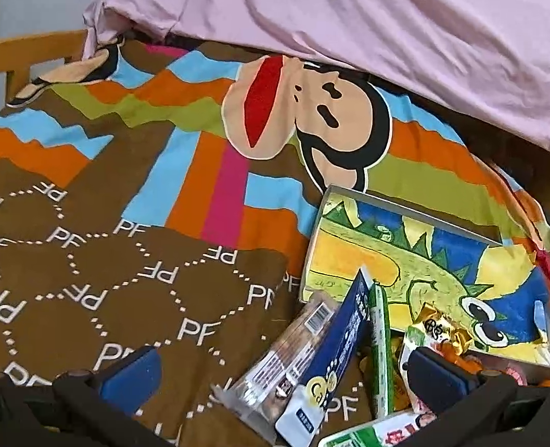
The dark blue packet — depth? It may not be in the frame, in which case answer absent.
Approximately 11.0 inches.
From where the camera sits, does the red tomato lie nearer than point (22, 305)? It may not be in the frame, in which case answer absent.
absent
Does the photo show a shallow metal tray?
Yes.
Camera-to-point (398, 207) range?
Approximately 21.6 inches.
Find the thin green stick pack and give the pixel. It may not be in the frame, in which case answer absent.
(379, 353)
